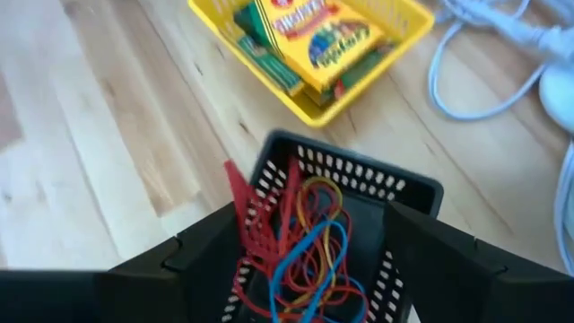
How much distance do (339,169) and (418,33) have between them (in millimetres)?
106

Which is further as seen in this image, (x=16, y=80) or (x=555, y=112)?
(x=16, y=80)

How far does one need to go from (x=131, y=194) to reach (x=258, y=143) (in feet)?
0.40

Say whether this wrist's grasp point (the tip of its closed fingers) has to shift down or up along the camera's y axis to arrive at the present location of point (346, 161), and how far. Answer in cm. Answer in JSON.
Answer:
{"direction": "up", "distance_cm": 1.9}

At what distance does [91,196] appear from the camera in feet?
0.86

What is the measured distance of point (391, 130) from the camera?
9.47 inches

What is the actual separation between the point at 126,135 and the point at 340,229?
212 millimetres

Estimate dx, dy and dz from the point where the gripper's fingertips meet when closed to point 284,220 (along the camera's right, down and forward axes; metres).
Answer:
(-0.012, 0.022, 0.099)

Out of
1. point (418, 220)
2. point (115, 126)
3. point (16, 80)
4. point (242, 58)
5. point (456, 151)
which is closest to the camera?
point (418, 220)

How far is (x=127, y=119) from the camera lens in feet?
0.91

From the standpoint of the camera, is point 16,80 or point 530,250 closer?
point 530,250

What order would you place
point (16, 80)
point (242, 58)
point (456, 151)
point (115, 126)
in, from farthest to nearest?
1. point (16, 80)
2. point (115, 126)
3. point (456, 151)
4. point (242, 58)

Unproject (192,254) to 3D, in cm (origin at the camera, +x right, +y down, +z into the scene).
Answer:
(-2.1, 2.0, 6.4)

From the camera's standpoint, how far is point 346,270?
21.4 cm

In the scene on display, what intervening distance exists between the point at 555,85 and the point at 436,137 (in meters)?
0.09

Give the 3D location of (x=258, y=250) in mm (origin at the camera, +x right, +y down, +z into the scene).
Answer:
(-20, 60, 199)

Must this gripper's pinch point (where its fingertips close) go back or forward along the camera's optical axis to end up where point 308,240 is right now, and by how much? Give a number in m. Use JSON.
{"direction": "forward", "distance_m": 0.096}

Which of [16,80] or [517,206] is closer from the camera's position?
[517,206]

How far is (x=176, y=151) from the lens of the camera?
0.26 meters

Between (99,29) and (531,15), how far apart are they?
412mm

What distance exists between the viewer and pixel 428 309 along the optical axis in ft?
0.26

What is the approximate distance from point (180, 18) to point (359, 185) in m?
0.25

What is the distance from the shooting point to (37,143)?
0.927 feet

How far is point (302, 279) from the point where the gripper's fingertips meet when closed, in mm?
119

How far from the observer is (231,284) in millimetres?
92

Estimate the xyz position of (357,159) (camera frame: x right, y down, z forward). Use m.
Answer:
(0.044, -0.003, 0.184)

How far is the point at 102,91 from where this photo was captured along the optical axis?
28.8 cm
